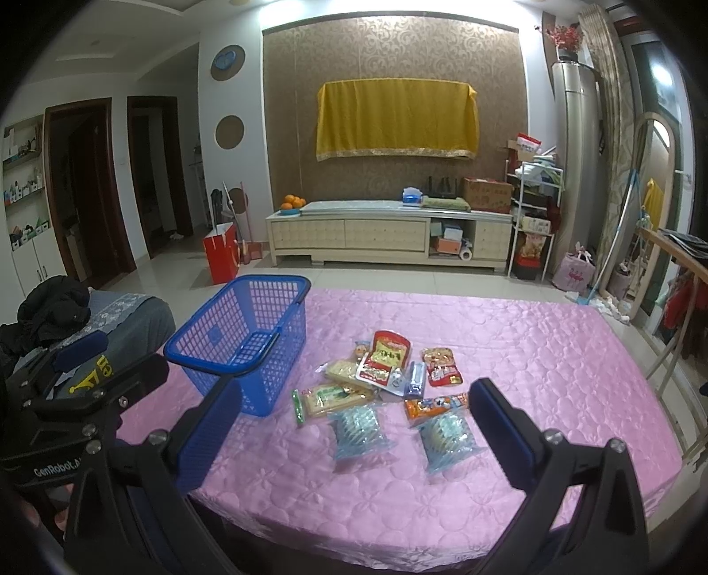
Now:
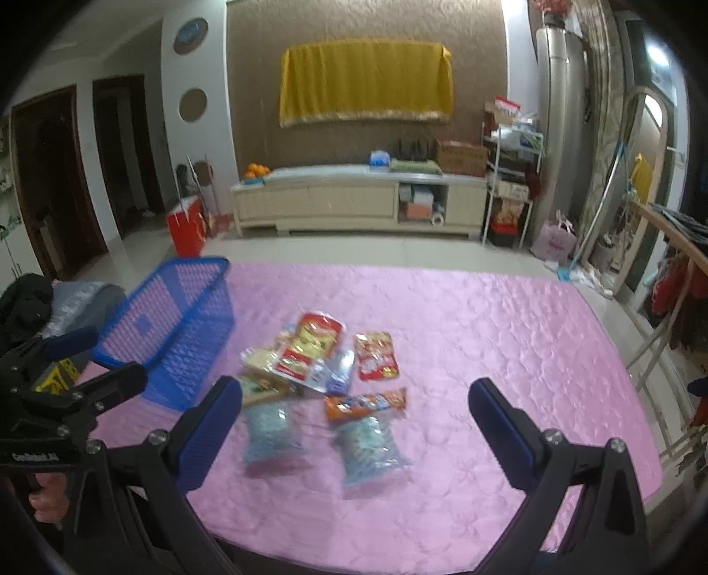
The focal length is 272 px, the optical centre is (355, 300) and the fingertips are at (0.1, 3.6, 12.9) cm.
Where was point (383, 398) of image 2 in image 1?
[456, 399]
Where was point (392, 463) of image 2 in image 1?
[470, 450]
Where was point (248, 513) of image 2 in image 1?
[340, 507]
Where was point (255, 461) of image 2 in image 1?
[345, 458]
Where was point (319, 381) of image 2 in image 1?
[398, 386]
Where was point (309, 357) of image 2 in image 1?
[388, 366]
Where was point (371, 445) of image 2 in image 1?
[454, 435]
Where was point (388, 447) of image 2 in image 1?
[467, 435]
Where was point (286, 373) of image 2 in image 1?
[370, 380]
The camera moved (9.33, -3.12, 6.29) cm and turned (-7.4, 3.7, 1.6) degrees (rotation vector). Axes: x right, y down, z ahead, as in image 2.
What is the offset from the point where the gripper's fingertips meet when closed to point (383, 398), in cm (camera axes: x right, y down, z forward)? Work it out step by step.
Match in image 1: (456, 399)
Lens distortion: too large to triangulate
Depth by eye ~ 33.0 cm
Right of the camera ~ 3.6 cm
Down from the camera ~ 12.5 cm
From the fingertips = (right, down, depth) - fingertips = (3.6, 12.5, 33.0) - (0.1, 3.6, 12.9) = (3.5, 8.9, 20.1) cm
Would closing now pinch that exact spot? no
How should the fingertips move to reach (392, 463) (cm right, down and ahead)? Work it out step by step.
Match in image 1: (470, 450)
Lens distortion: too large to triangulate
Depth by eye ~ 26.3 cm
Right of the camera ~ 4.2 cm
Down from the camera ~ 18.2 cm
From the fingertips = (right, down, depth) - fingertips = (4.2, 18.2, 26.3) - (0.1, 3.6, 12.9) = (4.1, 14.6, 13.4) cm
Would closing now pinch that exact spot? no
